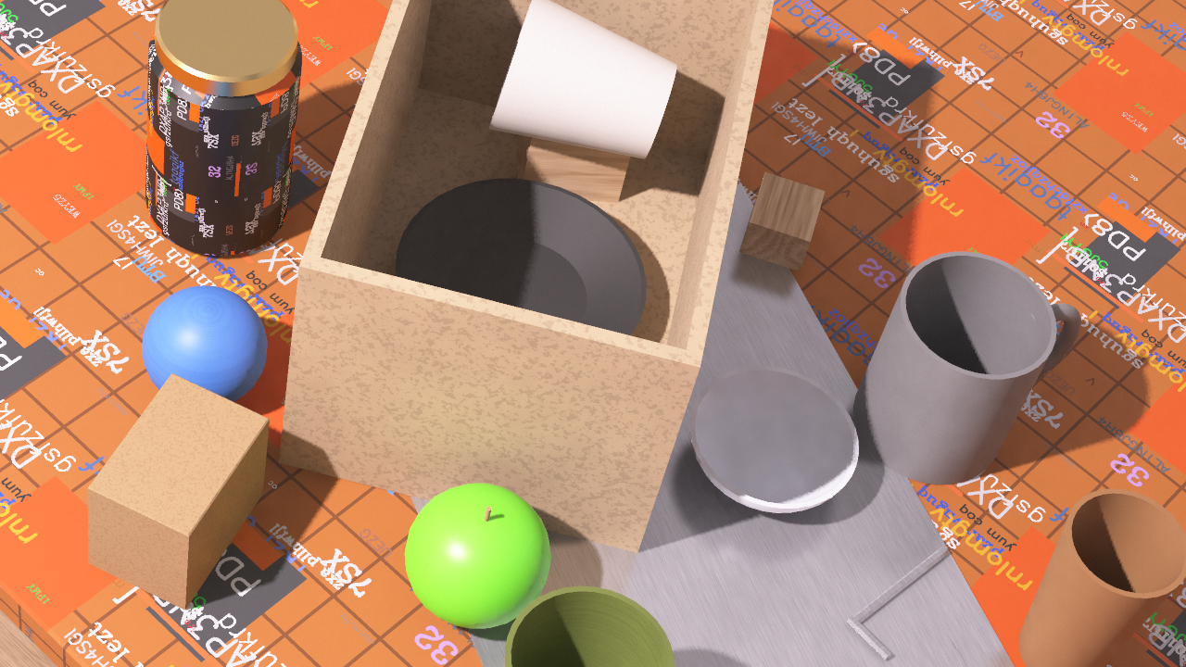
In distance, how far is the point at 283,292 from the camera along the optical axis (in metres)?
1.332

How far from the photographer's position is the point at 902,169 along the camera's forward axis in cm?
147.1

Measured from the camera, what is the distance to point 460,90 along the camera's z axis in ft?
4.706

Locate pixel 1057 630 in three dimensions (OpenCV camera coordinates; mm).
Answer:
(242, 155, 1216)

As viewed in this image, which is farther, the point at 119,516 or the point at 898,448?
the point at 898,448

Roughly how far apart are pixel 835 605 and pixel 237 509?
0.325m

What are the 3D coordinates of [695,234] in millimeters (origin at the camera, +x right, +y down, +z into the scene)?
(59, -57, 1339)

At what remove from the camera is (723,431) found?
4.313 feet

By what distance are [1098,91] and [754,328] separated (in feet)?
1.096

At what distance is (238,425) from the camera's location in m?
1.185

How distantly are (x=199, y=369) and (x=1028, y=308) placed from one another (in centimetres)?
45.6

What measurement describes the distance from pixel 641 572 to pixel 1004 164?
1.335ft

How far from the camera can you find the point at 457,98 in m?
1.440

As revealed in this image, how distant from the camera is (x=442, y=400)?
1.189 m

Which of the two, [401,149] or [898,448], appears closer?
[898,448]

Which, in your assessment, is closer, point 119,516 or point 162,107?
point 119,516

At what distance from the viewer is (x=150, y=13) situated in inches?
56.93
